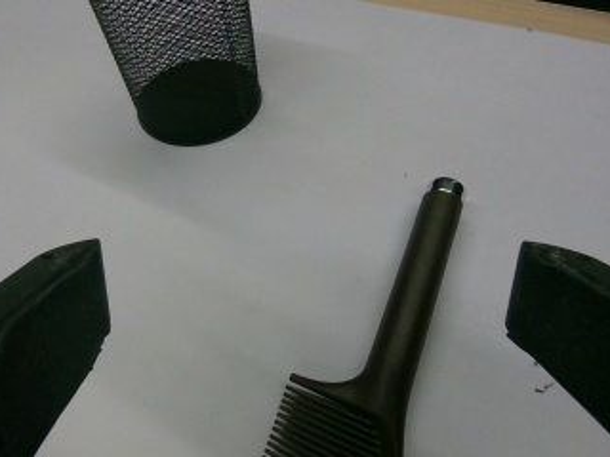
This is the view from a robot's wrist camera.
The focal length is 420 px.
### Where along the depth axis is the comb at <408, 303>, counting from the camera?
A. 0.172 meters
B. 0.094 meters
A

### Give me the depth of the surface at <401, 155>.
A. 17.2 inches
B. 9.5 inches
B

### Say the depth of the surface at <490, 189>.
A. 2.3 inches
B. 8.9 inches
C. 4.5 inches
B

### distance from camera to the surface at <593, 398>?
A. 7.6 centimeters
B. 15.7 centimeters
A

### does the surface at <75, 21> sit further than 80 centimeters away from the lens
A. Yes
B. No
B

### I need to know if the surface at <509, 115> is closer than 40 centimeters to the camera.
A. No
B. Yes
B

